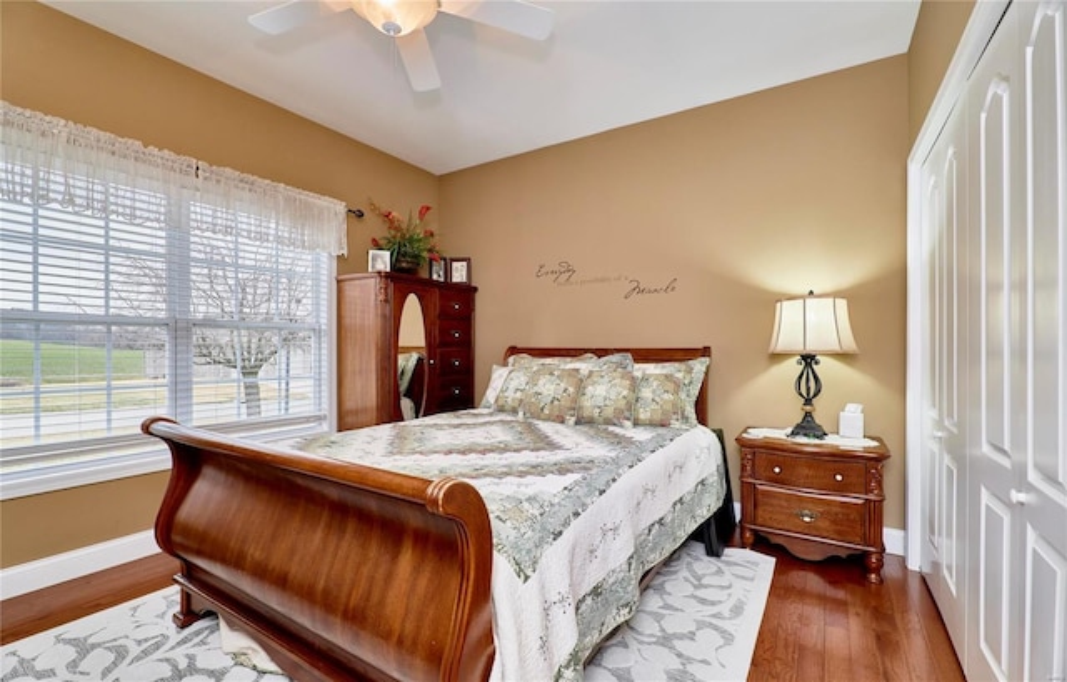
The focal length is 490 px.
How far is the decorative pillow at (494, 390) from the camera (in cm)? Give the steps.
Endpoints: (504, 366), (488, 409)
Real size ≈ 32.6 cm
Apparent size = sqrt((504 - 488)^2 + (409 - 366)^2) = 46 px
Distance = focal length * real size / apparent size = 490 * 32.6 / 46 = 347.3 cm
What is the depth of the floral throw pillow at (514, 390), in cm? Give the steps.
Endpoints: (521, 367), (505, 412)
Real size ≈ 30.8 cm
Apparent size = sqrt((521 - 505)^2 + (412 - 367)^2) = 48 px
Distance = focal length * real size / apparent size = 490 * 30.8 / 48 = 314.4 cm
